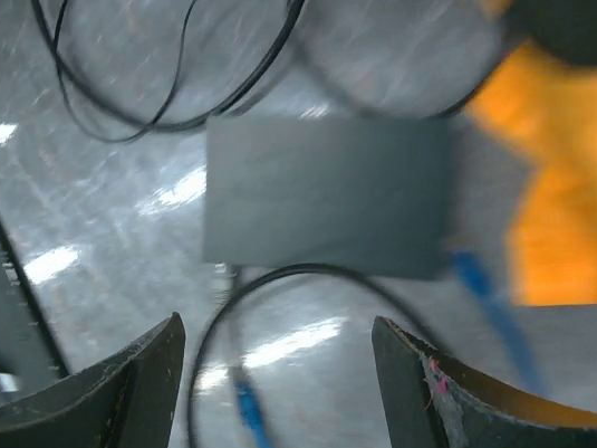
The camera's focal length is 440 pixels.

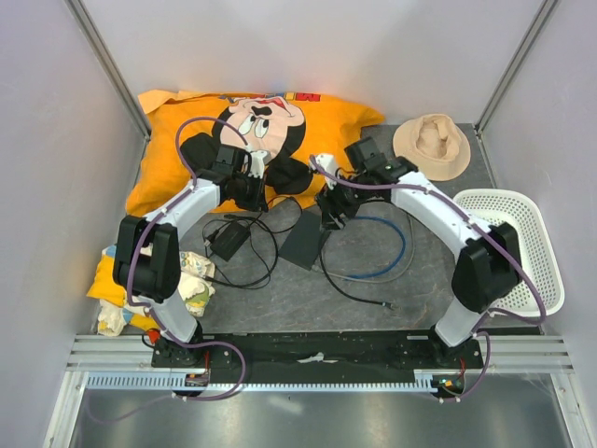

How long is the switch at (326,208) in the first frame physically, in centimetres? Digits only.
15.7
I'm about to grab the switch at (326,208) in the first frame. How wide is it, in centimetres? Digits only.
9.3
